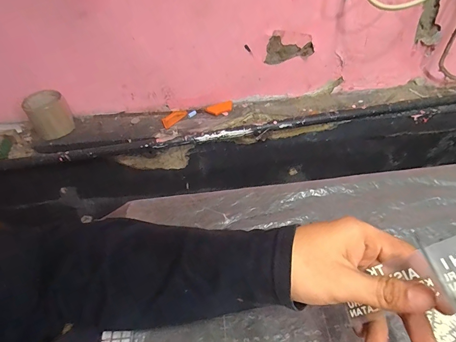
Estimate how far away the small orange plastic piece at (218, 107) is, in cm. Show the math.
Edges: (205, 111), (232, 103)
True size: about 7.3 cm
Apparent size = sqrt((232 - 205)^2 + (111 - 103)^2) = 28 px
Focal length: about 300 px
Distance from the camera = focal length * true size / apparent size = 300 * 7.3 / 28 = 78.2 cm
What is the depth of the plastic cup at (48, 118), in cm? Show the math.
Edges: (37, 91), (62, 137)
True size: about 13.1 cm
Apparent size = sqrt((62 - 37)^2 + (137 - 91)^2) = 52 px
Distance from the camera = focal length * true size / apparent size = 300 * 13.1 / 52 = 75.6 cm
